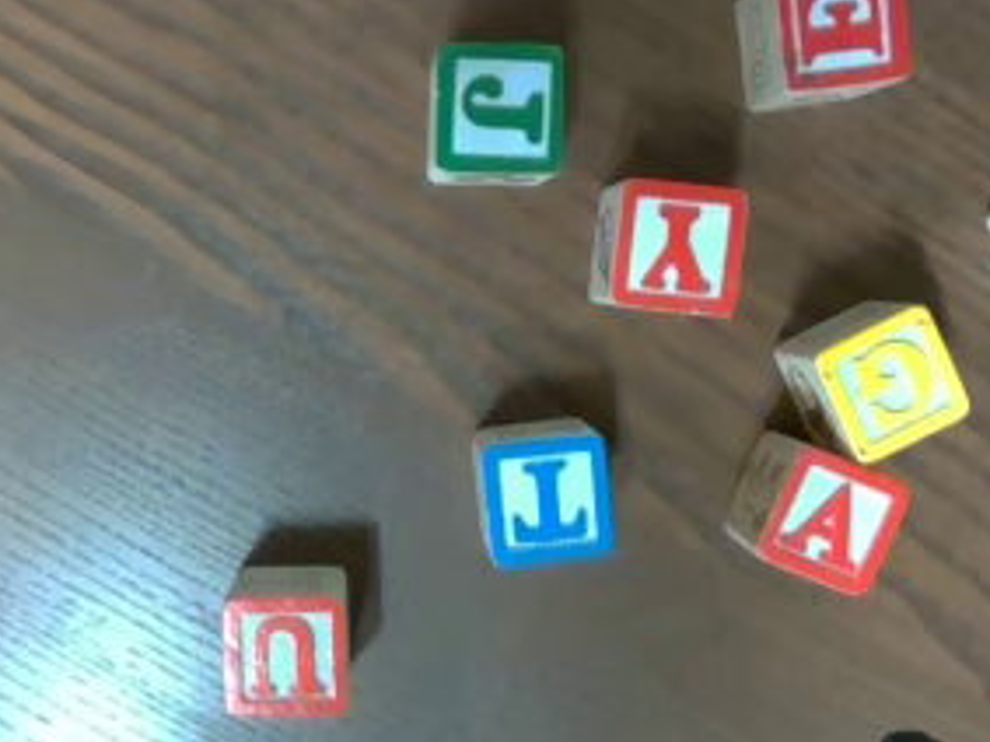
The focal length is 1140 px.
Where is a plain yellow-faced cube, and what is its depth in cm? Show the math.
Location: (872, 379)
Edges: (803, 416), (944, 345)
Size in the image = √((944 − 803)² + (416 − 345)²) = 158 px
True size ≈ 3.7 cm
Distance = focal length × true size / size in the image = 1140 × 3.7 / 158 = 26.7 cm
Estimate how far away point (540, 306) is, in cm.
30.2
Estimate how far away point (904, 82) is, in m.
0.296
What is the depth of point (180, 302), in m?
0.302
